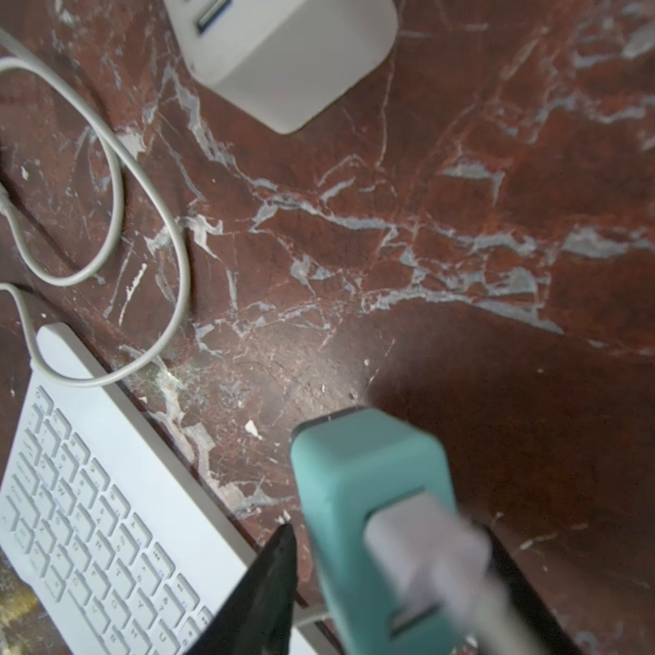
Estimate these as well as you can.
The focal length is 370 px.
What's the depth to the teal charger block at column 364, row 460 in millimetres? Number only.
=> 70
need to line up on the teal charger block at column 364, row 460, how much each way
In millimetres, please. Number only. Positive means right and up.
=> [-3, 36]
